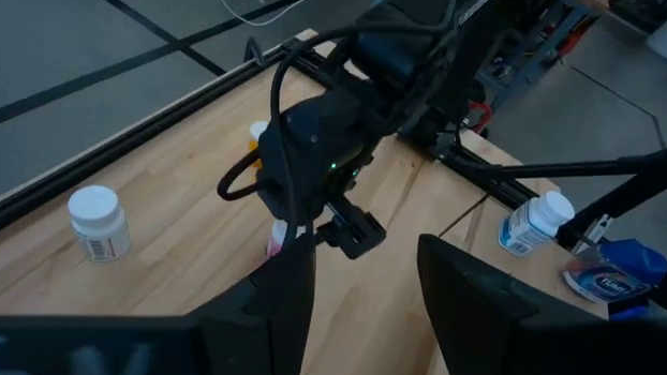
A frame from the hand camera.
Which is at a greater distance from the camera, pixel (487, 35) or pixel (626, 242)?

pixel (487, 35)

Need depth of pixel (649, 105) from the camera. [millimetres]

3808

Guess how far pixel (540, 250) is from the lens. [millimetres]

471

